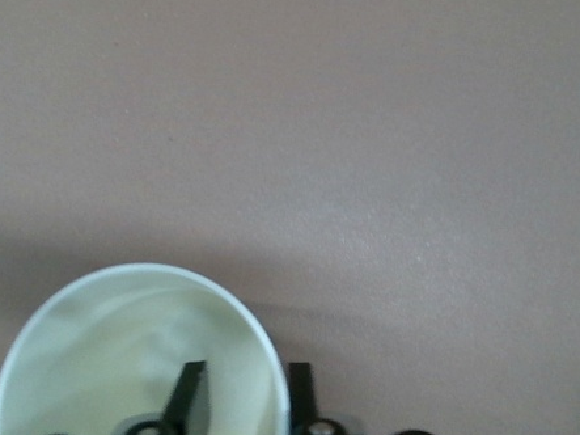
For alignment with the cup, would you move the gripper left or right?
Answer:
left
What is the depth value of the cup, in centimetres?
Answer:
16.5 cm
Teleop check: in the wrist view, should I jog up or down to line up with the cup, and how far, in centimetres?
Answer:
up by 0.8 cm
